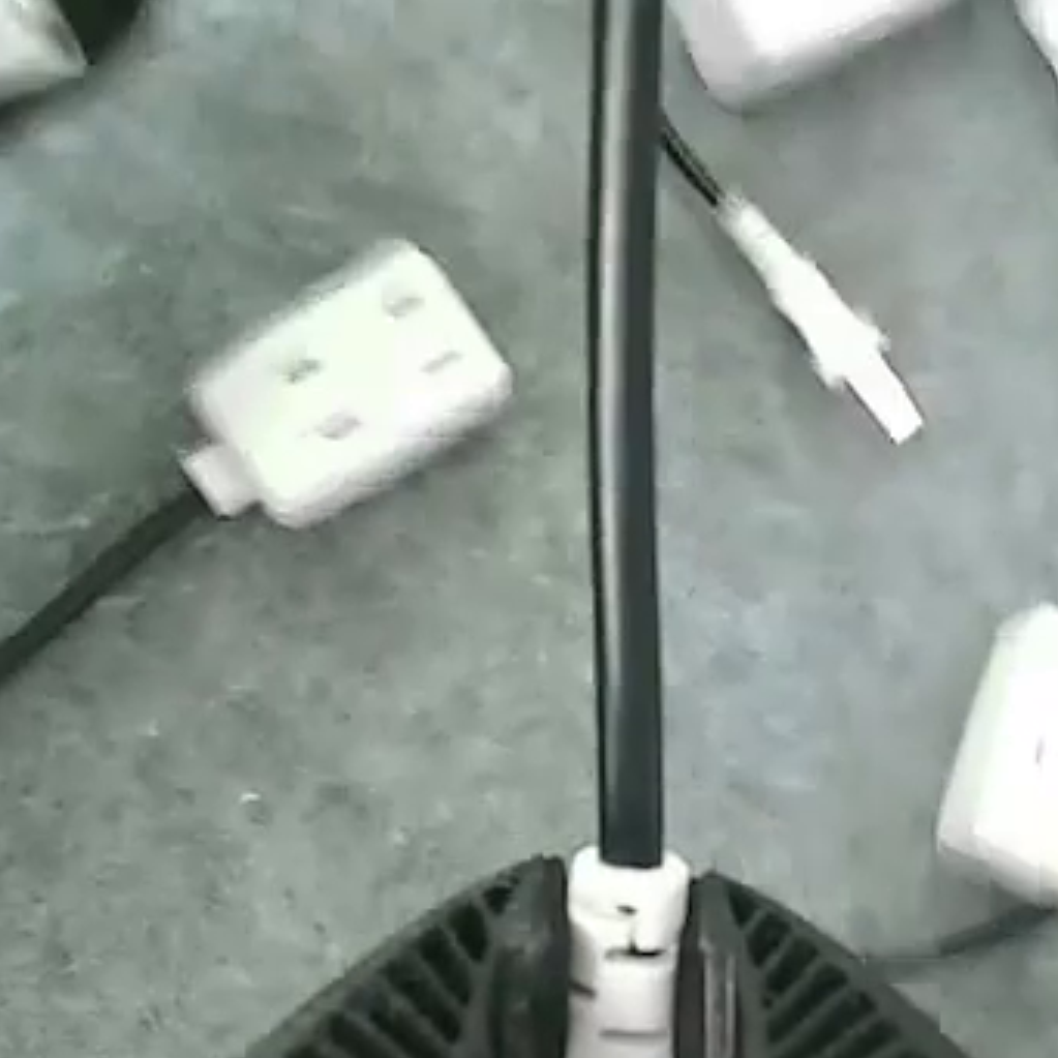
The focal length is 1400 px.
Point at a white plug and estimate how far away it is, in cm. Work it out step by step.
Position in the image: (376, 367)
Endpoints: (200, 487), (466, 309)
Size in the image = √((466 − 200)² + (487 − 309)²) = 320 px
True size ≈ 5.8 cm
Distance = focal length × true size / size in the image = 1400 × 5.8 / 320 = 25.4 cm
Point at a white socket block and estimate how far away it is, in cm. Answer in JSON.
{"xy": [771, 10], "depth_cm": 26.4}
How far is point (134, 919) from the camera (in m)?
0.256
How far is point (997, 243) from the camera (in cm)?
30.2
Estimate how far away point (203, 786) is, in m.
0.261
